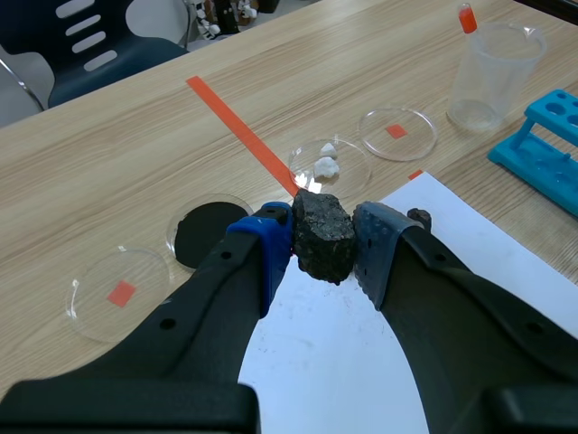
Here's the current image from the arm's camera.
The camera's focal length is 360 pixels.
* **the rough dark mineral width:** 0.025 meters
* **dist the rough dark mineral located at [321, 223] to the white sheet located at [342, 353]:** 0.175 meters
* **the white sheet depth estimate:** 0.284 meters
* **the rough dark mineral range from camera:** 0.146 meters
